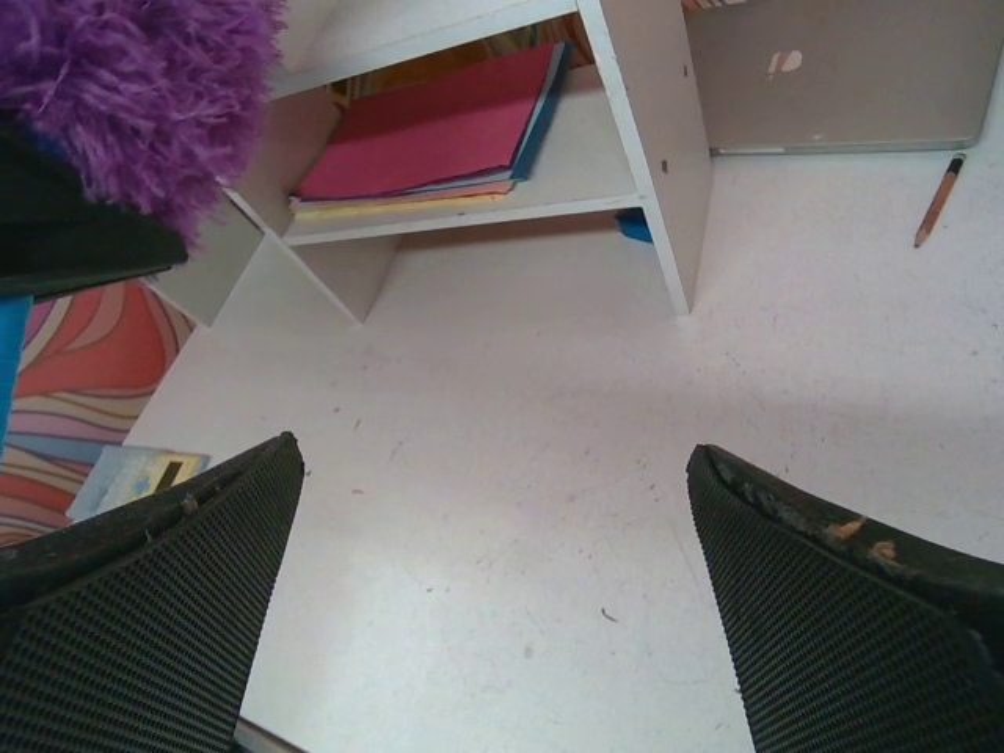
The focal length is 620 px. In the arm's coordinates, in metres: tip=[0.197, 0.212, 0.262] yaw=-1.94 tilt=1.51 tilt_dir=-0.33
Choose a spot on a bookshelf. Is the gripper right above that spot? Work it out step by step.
Bookshelf: at (622, 102)
Where the gripper would land: (697, 663)
Offset right in the picture ≈ 0.036 m (measured parallel to the ground, though from here the point appears left of the landing spot)
Offset up in the picture ≈ 0.238 m
Picture right, in the arm's axes = (cos(yaw), sin(yaw)) = (cos(-1.94), sin(-1.94)) = (-0.361, -0.933)
Picture up, in the arm's axes = (-sin(yaw), cos(yaw)) = (0.933, -0.361)
Move = offset right × picture right + offset up × picture up = 0.036 × (-0.361, -0.933) + 0.238 × (0.933, -0.361) = (0.209, -0.120) m
Goal = tip + move = (0.197, 0.212) + (0.209, -0.120) = (0.406, 0.092) m
Length of the move = √(0.209² + (-0.120)²) = 0.241 m
Lined up (within 0.02 m)? 0.241 ≥ 0.02, so no
